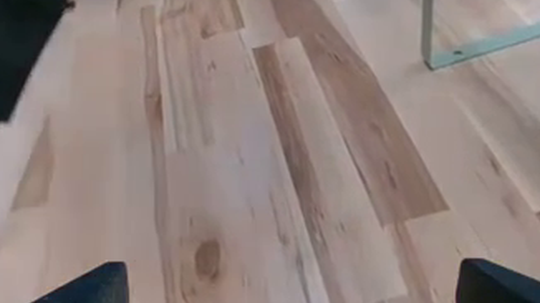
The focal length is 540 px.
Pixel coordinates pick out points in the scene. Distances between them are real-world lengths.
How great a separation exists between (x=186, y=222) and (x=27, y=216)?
130 mm

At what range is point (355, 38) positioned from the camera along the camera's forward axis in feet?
1.587

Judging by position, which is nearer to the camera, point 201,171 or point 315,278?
point 315,278

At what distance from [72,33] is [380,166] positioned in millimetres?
391

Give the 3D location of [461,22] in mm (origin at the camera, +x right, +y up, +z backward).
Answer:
(163, 110, -472)

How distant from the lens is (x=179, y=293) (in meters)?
0.326

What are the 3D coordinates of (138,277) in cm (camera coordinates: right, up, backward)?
(-8.5, -8.1, -34.0)

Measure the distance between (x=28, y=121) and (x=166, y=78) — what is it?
0.132 m

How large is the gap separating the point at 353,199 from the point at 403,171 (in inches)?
1.59

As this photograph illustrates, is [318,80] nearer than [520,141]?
No

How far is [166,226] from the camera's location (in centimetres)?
36.7

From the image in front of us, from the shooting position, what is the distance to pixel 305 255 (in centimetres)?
33.0

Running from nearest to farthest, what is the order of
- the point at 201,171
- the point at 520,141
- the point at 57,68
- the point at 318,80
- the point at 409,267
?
1. the point at 409,267
2. the point at 520,141
3. the point at 201,171
4. the point at 318,80
5. the point at 57,68

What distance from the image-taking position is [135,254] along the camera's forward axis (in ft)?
1.164

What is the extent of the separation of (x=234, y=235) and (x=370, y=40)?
227mm

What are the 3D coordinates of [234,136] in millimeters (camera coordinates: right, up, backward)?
(-28, 11, -421)

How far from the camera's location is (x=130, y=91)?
49.0cm

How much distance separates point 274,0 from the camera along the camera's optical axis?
0.558 metres

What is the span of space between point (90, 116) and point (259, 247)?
0.224 meters

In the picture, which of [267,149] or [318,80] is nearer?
[267,149]

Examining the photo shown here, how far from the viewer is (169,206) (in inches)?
14.97

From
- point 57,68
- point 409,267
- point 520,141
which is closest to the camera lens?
point 409,267

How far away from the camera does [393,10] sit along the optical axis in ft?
1.655
